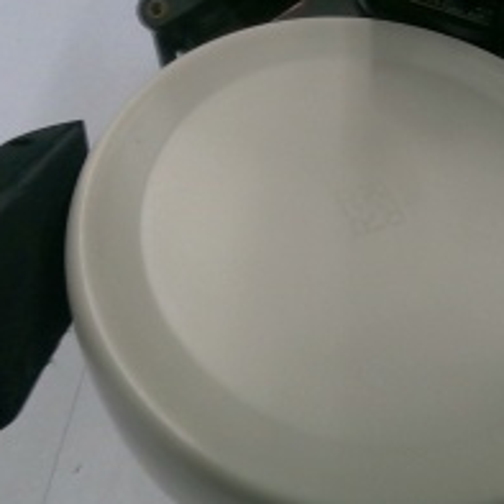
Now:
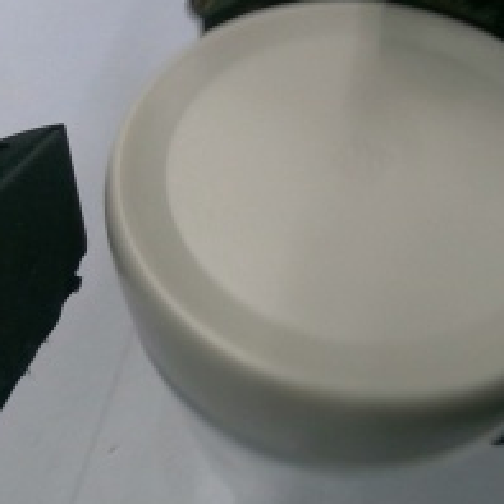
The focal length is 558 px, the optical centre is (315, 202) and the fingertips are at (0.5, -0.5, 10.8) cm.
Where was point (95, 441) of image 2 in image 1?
[58, 461]
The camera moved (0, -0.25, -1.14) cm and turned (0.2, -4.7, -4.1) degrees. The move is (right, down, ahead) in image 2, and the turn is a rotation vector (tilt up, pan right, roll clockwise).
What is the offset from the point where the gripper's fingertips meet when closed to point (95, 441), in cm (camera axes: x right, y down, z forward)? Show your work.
Match in image 1: (58, 461)
Lens distortion: too large to triangulate
Depth ≈ 21.7 cm
Right of the camera = (x - centre x) · depth / focal length = (95 - 315) · 21.7 / 558 = -8.6 cm
Down from the camera = (y - centre y) · depth / focal length = (441 - 202) · 21.7 / 558 = 9.3 cm
From the fingertips = (right, down, depth) - fingertips = (-8.6, 9.3, 21.7) - (0.5, -0.5, 10.8) = (-9.1, 9.8, 10.9) cm
Between the fingers? no
